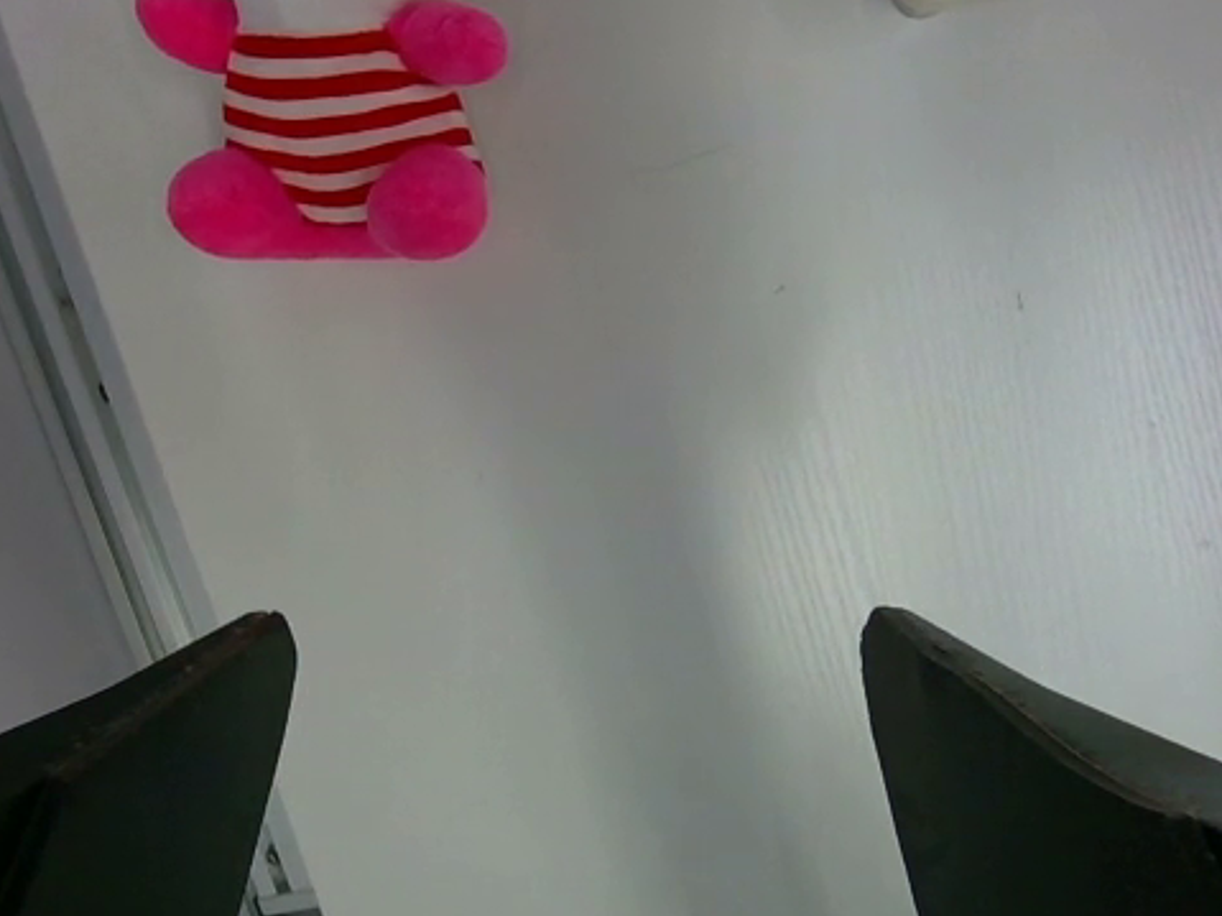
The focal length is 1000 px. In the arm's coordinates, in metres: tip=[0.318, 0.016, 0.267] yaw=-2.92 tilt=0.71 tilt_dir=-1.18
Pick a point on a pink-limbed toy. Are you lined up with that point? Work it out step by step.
Pink-limbed toy: at (327, 113)
Spot straight below the gripper: (672, 450)
Gap right in the picture ≈ -0.107 m
Gap up in the picture ≈ 0.116 m
Picture right, in the arm's axes = (cos(yaw), sin(yaw)) = (cos(-2.92), sin(-2.92)) = (-0.976, -0.220)
Picture up, in the arm's axes = (-sin(yaw), cos(yaw)) = (0.220, -0.976)
Move = gap right × picture right + gap up × picture up = -0.107 × (-0.976, -0.220) + 0.116 × (0.220, -0.976) = (0.130, -0.090) m
Target = tip + move = (0.318, 0.016) + (0.130, -0.090) = (0.448, -0.074) m
Distance to move = √(0.130² + (-0.090)²) = 0.158 m
Lined up (within 0.02 m)? 0.158 ≥ 0.02, so no
